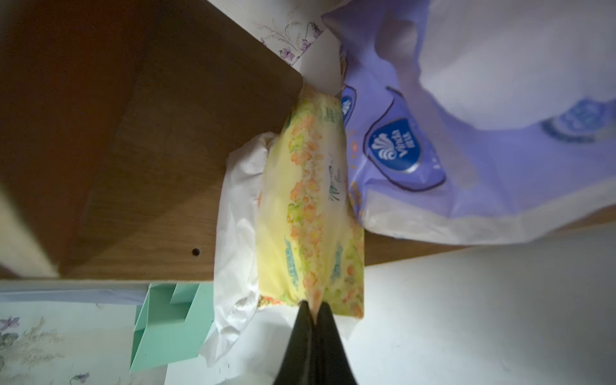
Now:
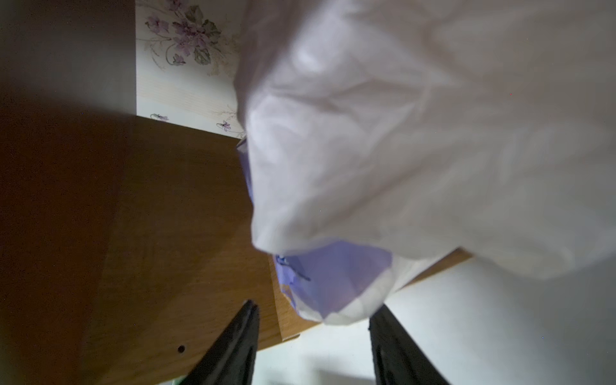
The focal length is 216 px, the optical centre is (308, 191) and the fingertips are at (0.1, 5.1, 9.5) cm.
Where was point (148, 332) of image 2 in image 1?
[162, 221]
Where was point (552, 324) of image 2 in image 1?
out of view
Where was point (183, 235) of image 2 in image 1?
[212, 133]
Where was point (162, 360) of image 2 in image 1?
[173, 257]
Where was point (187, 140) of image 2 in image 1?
[229, 32]
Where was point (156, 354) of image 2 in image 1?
[168, 248]
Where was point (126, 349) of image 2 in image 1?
[136, 230]
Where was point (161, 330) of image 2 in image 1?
[176, 224]
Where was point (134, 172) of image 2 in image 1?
[167, 38]
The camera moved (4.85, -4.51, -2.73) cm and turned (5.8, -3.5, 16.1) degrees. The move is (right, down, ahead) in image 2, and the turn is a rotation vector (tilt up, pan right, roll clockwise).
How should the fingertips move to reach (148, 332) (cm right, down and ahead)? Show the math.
Match in image 1: (162, 221)
Lens distortion: small, but non-square pixels can throw off triangulation
Depth ≈ 16.3 cm
Right of the camera ≈ -12.1 cm
Down from the camera ≈ 9.9 cm
From the fingertips = (right, down, depth) - fingertips = (-12.1, 9.9, 16.3) - (0.1, 5.1, 9.5) = (-12.2, 4.8, 6.8) cm
Is that point where the fingertips would close? no
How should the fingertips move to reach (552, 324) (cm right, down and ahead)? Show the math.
Match in image 1: out of view, so can't triangulate
Depth ≈ 8.2 cm
Right of the camera ≈ 9.3 cm
Down from the camera ≈ 4.7 cm
From the fingertips = (right, down, depth) - fingertips = (9.3, 4.7, 8.2) - (0.1, 5.1, 9.5) = (9.2, -0.4, -1.3) cm
Is that point where the fingertips would close? no
